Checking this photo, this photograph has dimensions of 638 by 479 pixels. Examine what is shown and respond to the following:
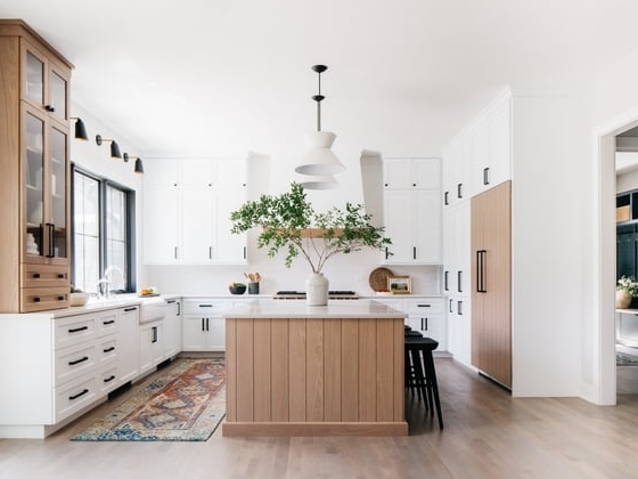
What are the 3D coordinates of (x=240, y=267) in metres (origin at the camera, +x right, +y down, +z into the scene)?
(-1.09, 0.39, 7.08)

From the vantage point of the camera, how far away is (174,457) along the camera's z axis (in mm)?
3014

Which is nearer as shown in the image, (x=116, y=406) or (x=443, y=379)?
(x=116, y=406)

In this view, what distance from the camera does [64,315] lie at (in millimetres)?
3400

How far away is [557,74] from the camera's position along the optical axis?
4.33 meters

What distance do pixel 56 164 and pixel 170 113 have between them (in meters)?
1.64

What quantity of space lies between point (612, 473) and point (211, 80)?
12.7ft

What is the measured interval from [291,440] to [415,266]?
421 cm

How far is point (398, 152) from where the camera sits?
22.4 feet

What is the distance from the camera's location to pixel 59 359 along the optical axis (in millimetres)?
3364

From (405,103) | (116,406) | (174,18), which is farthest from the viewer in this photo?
(405,103)

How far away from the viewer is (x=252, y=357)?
11.4ft

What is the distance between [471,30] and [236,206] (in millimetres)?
4038

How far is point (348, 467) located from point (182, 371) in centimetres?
321

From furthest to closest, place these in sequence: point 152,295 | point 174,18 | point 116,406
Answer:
1. point 152,295
2. point 116,406
3. point 174,18

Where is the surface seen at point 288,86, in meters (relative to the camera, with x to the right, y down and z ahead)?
(-0.26, -1.33, 4.41)

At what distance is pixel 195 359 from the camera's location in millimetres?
6342

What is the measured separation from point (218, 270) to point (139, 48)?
154 inches

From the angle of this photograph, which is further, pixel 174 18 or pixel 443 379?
pixel 443 379

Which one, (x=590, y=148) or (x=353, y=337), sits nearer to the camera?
(x=353, y=337)

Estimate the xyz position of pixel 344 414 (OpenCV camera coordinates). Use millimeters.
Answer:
(172, 1184, 3457)

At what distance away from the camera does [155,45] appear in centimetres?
356

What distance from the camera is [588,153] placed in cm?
458
